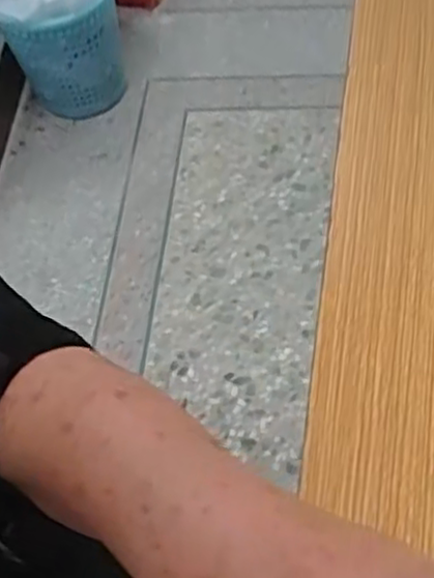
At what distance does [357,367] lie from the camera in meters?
0.317

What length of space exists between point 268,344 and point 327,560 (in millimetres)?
1017

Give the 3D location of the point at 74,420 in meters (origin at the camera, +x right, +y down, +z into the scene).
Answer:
(-0.043, 0.040, 0.228)

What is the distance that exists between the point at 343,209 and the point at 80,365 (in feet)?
0.570

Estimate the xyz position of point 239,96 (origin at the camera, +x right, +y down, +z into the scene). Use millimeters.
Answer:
(54, -430, 1725)

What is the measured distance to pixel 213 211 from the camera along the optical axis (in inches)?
56.49

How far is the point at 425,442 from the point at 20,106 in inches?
59.35

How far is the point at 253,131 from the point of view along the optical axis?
157.0 centimetres

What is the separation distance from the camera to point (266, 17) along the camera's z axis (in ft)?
6.212

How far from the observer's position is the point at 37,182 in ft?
4.901

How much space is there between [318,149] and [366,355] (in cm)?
125.0

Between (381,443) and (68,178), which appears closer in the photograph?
(381,443)

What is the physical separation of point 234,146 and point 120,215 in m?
0.280

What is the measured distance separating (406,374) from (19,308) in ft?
0.529

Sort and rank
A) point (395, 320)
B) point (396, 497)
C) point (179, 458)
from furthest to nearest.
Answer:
point (395, 320), point (396, 497), point (179, 458)

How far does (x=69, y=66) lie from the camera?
149.9 cm

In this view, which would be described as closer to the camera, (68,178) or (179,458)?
(179,458)

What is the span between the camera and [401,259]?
0.345m

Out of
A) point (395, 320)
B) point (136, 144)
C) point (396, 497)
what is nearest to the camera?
point (396, 497)

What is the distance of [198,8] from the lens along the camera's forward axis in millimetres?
1951

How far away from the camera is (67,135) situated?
1.621 m

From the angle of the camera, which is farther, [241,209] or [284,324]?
[241,209]

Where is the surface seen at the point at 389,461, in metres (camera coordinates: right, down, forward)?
(0.070, 0.069, 0.291)
